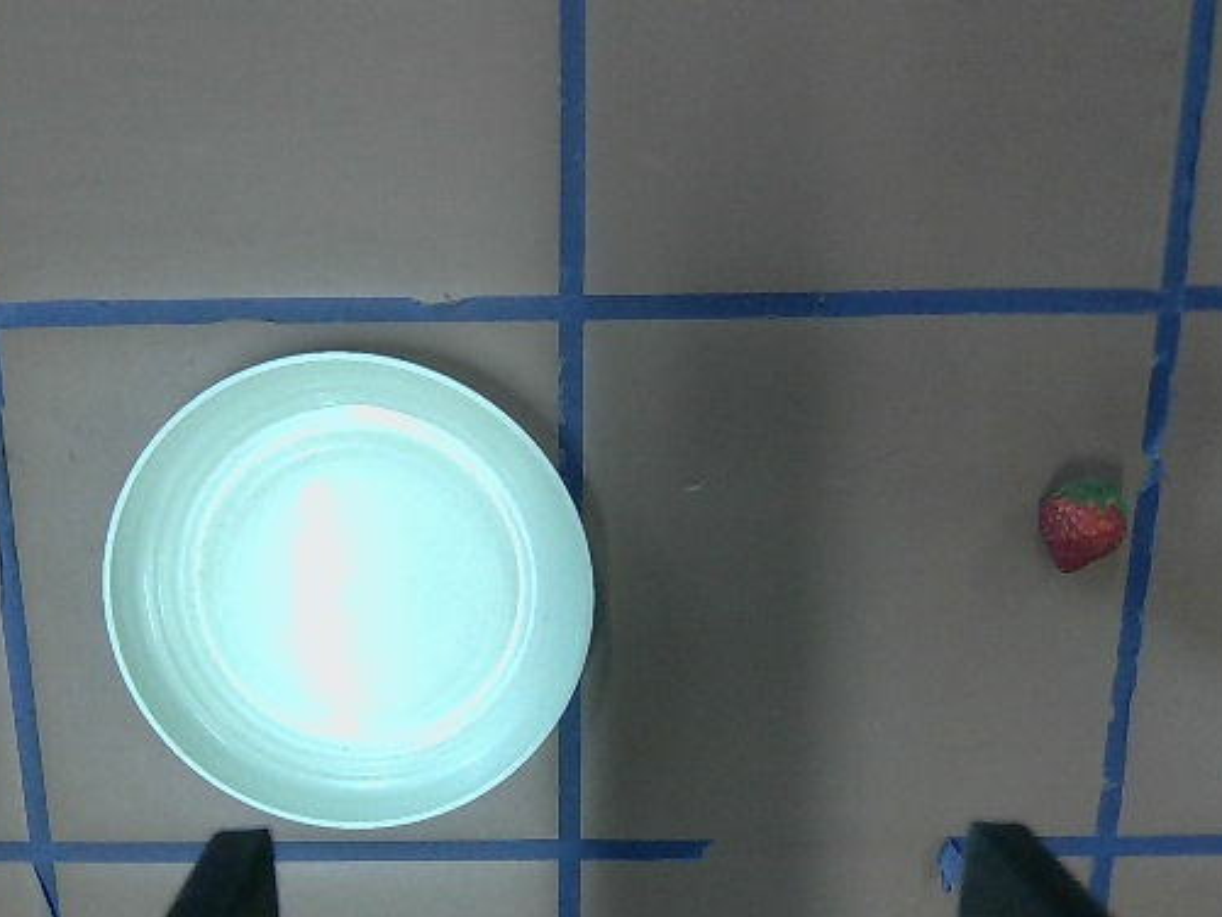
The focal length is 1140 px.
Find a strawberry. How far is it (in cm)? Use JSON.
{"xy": [1081, 513], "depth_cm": 44.5}
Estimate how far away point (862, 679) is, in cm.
48.9
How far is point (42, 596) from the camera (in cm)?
48.2
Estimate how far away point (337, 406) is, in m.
0.450
